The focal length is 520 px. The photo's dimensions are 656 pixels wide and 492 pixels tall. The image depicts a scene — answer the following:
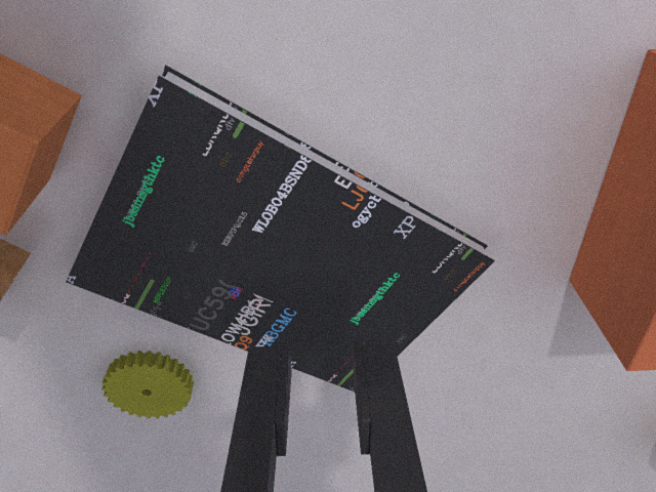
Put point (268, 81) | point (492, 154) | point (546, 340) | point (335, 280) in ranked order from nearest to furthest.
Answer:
point (268, 81) < point (492, 154) < point (335, 280) < point (546, 340)

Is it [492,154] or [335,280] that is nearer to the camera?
[492,154]

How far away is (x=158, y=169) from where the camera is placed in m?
0.22

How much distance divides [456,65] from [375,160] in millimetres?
51

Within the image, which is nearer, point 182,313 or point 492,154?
point 492,154

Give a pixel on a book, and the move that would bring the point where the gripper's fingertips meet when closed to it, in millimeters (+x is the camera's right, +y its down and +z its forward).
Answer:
(265,238), offset (-27, -34, 97)

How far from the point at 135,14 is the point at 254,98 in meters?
0.05

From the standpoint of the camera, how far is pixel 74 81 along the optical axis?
0.21 meters

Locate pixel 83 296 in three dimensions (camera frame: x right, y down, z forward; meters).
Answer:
(-0.127, 0.026, 0.272)

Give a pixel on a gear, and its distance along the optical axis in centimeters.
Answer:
(148,384), 30.1 centimeters

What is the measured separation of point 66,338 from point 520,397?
27.8cm

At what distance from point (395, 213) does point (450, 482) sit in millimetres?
262

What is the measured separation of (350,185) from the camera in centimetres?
22.4

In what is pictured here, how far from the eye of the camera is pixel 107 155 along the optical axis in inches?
8.87

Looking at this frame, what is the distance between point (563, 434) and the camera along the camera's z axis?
0.37 meters

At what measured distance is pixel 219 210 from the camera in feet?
0.75

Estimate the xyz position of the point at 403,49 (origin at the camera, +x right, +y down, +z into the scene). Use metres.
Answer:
(0.029, -0.077, 0.204)

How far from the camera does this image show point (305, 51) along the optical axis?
203mm

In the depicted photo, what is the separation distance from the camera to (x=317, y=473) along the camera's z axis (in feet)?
1.25
